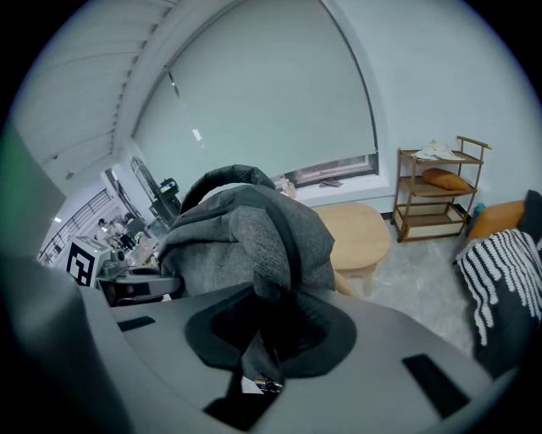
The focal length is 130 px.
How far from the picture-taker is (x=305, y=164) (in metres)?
1.38

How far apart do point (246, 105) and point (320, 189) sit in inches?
51.14

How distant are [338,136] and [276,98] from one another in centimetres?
75.7

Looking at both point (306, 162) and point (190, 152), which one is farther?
point (190, 152)

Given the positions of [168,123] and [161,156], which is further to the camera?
[161,156]

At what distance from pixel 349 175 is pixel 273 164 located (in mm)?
911

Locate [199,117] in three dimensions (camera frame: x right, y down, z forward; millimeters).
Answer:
(-1009, -1422, 1392)

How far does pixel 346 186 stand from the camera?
120.8 cm

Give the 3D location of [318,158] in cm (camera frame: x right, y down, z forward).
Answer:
(51.8, -65.6, 129.8)

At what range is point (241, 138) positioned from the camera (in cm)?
143.3

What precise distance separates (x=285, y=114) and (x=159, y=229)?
3.55m

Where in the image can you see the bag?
(262, 253)

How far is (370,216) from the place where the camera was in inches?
28.71

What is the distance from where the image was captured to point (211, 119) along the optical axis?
1.37 metres

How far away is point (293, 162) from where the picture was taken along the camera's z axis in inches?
55.75

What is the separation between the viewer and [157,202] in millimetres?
1086

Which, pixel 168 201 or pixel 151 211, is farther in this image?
pixel 151 211

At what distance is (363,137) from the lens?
100.3cm
